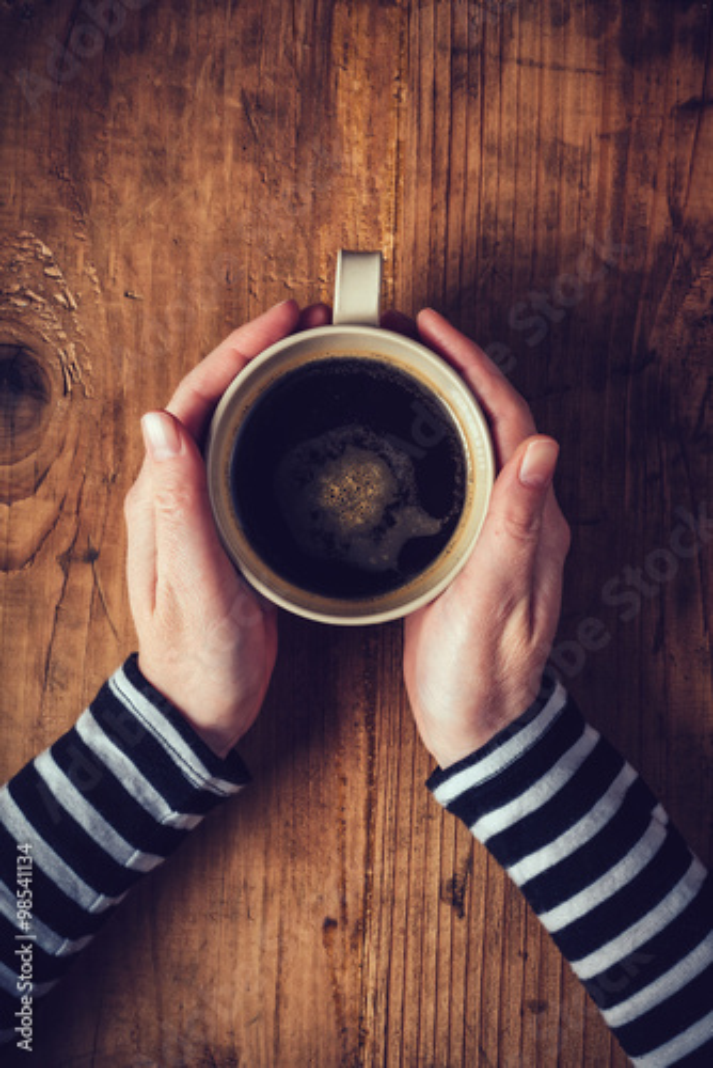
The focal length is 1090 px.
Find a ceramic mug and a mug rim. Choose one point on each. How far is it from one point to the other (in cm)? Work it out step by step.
Ceramic mug: at (349, 466), depth ≈ 37.6 cm
Mug rim: at (434, 385), depth ≈ 36.0 cm
Offset in the image plane ≈ 3.8 cm
Depth offset = 37.6 − 36.0 = 1.6 cm
Total distance = √(offset in the image plane² + depth offset²) = √(3.8² + 1.6²) = 4.1 cm
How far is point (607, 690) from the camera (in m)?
0.405
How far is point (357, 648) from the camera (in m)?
0.402
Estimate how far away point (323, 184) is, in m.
0.398
